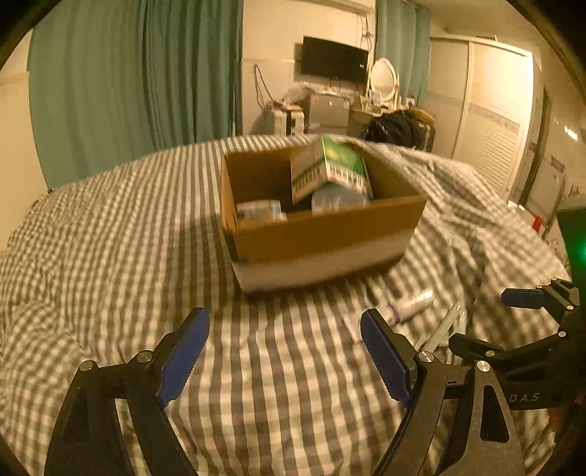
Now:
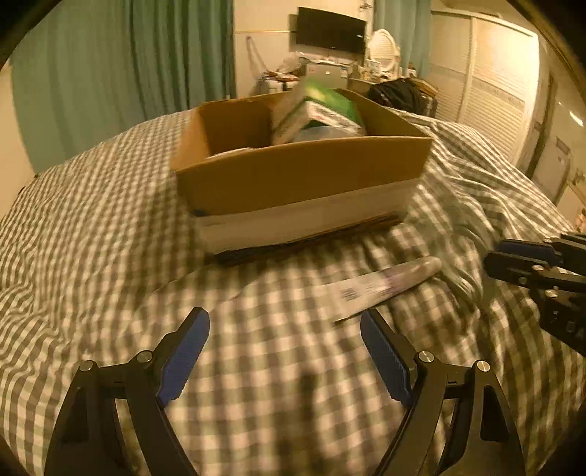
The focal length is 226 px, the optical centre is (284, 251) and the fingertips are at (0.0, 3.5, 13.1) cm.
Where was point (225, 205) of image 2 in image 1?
[261, 258]
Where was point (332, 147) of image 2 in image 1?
[346, 215]
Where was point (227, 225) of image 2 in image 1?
[259, 271]
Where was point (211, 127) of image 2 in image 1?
[235, 175]
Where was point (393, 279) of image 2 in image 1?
[391, 312]
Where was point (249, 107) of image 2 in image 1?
[270, 158]
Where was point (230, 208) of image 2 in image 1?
[264, 260]
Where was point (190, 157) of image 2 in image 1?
[227, 212]
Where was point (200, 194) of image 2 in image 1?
[241, 247]
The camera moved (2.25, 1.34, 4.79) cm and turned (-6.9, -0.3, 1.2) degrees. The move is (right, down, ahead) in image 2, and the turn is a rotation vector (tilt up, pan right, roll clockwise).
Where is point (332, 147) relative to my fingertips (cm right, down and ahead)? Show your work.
Same point in image 1: (346, 215)
Lens distortion: too large to triangulate
Depth by eye ≈ 13.8 cm
Right of the camera ≈ 3.2 cm
Down from the camera ≈ -7.0 cm
Offset = (right, down, depth) - fingertips = (3.2, -7.0, 13.8) - (0.0, 3.5, 13.1) = (3.2, -10.5, 0.7) cm
If I closed now, would that point be between the fingertips? no
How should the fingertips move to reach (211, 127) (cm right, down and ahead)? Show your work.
Same point in image 1: (235, 175)
Lens distortion: too large to triangulate
Depth by eye ≈ 26.0 cm
Right of the camera ≈ -9.9 cm
Down from the camera ≈ -16.7 cm
Offset = (right, down, depth) - fingertips = (-9.9, -16.7, 26.0) - (0.0, 3.5, 13.1) = (-9.9, -20.2, 12.9) cm
If I closed now, would that point be between the fingertips? no
